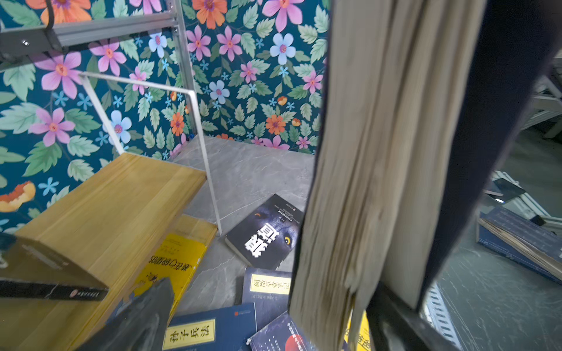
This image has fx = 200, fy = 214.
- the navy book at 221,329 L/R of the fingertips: Left.
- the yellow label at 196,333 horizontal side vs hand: Left.
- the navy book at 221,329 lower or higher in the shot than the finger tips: Lower.
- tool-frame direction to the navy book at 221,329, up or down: Down.
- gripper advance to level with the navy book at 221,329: 141 mm.
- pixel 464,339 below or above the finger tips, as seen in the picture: Below.
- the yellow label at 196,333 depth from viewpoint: 361 mm.
